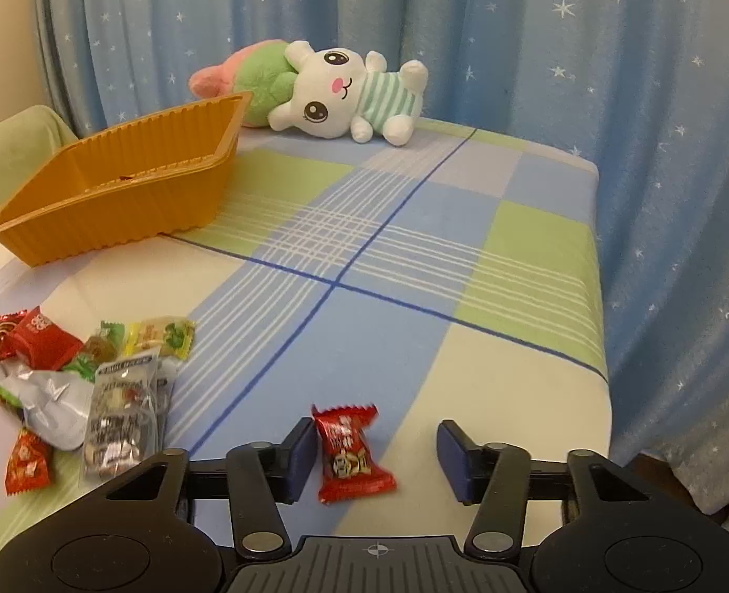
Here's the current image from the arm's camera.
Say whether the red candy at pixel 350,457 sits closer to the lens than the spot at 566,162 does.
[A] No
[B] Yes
B
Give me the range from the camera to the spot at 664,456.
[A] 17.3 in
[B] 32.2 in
B
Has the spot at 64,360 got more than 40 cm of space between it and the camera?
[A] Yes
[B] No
B
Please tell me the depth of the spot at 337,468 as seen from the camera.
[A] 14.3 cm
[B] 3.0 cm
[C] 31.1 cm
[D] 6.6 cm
A
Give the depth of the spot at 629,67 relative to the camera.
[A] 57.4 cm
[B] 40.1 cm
B
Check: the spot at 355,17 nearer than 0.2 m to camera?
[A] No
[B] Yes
A
